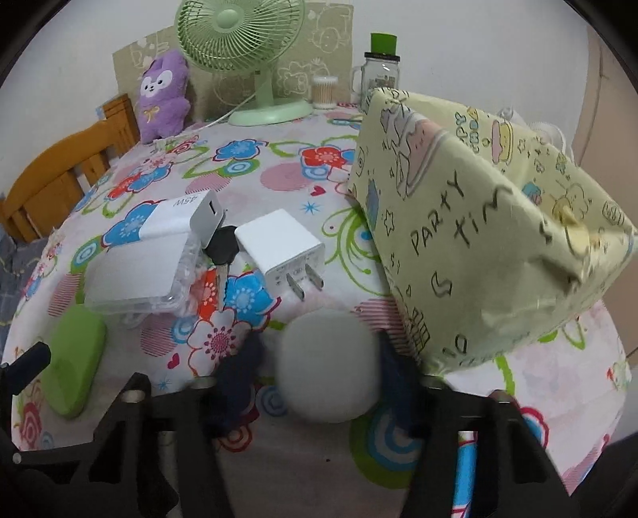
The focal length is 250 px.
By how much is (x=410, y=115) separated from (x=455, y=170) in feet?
0.14

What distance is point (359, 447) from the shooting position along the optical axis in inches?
3.51

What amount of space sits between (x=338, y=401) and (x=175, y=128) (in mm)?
558

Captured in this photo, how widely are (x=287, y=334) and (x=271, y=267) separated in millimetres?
37

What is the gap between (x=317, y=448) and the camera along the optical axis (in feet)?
0.29

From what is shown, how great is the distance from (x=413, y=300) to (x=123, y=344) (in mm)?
171

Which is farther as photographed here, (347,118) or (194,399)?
(347,118)

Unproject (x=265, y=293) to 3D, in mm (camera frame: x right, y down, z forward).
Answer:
(-31, 12, 145)

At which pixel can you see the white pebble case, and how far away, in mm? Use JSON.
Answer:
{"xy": [328, 366], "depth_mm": 98}

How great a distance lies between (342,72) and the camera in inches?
17.23

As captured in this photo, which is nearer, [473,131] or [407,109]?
[407,109]

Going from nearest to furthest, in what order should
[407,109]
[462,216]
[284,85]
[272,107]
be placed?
[462,216] < [407,109] < [272,107] < [284,85]

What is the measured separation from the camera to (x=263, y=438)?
92 mm

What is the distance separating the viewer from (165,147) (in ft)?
1.14

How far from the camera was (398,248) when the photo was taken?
114mm

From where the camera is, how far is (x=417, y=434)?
0.06 metres

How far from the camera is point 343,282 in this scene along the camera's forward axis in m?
0.15

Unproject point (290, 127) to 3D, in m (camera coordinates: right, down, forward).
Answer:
(-0.045, -0.239, 0.350)
